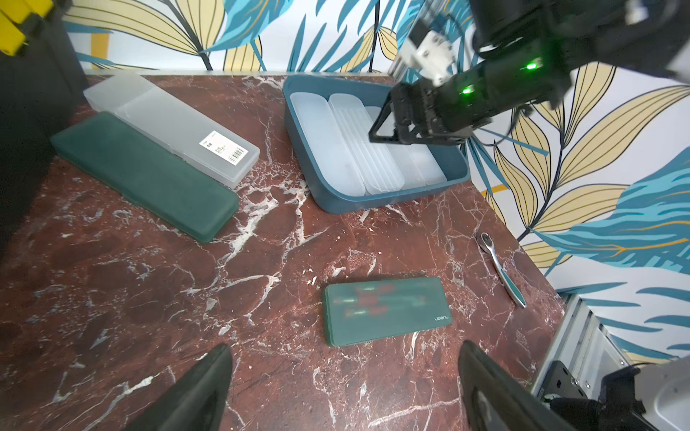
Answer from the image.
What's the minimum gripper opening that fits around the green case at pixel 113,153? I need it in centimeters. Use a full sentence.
A gripper closing on the green case at pixel 113,153 needs an opening of about 7 cm.
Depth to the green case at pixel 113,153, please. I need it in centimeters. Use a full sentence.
The distance from the camera to the green case at pixel 113,153 is 28 cm.
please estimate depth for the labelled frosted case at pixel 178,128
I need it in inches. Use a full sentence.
The distance from the camera to the labelled frosted case at pixel 178,128 is 13 in.
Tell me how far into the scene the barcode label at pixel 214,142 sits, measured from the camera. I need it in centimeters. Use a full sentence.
Looking through the camera, the barcode label at pixel 214,142 is about 34 cm away.
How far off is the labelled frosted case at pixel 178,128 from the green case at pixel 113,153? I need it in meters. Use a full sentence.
distance from the green case at pixel 113,153 to the labelled frosted case at pixel 178,128 is roughly 0.08 m
